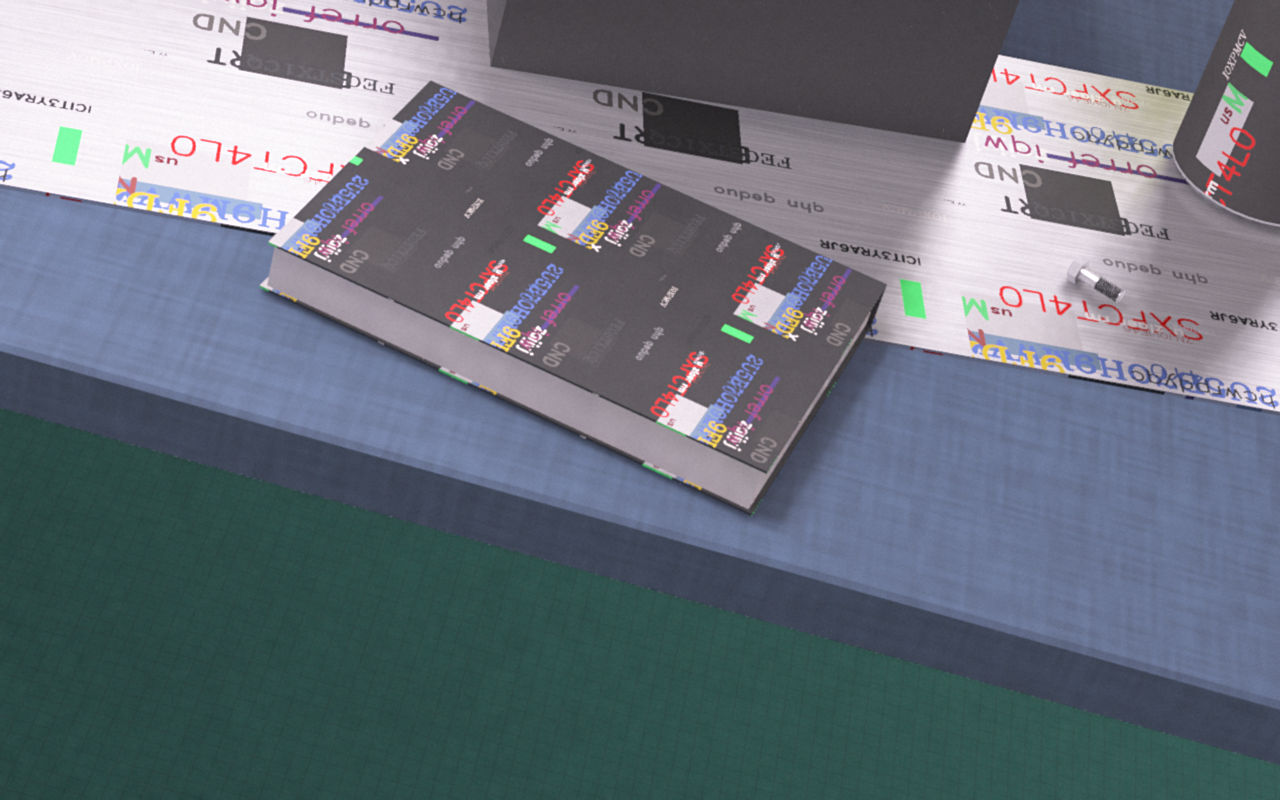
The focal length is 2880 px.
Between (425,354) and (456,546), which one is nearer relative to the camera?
(425,354)

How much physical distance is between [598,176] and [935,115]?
0.177 metres

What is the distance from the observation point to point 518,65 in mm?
1147

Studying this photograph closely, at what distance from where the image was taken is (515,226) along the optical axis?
1034 mm

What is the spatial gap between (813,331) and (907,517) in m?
0.079

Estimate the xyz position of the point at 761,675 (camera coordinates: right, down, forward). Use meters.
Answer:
(0.087, 0.197, 2.056)

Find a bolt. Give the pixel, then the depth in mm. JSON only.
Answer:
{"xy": [1093, 279], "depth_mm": 1122}

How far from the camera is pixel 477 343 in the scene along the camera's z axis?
3.224 feet

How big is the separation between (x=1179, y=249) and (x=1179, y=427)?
11.6 centimetres

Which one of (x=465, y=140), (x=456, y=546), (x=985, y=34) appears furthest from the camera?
(x=456, y=546)

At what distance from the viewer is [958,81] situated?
116.8 cm

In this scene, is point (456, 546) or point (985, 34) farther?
point (456, 546)

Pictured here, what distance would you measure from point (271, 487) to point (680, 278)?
1.092 metres

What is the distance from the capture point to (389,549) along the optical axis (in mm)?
2063

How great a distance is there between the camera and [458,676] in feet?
6.506

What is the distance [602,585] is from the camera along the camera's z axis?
2.088 meters

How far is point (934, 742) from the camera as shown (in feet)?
6.713

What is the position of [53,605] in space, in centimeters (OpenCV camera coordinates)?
(-39.6, 13.9, 194.3)
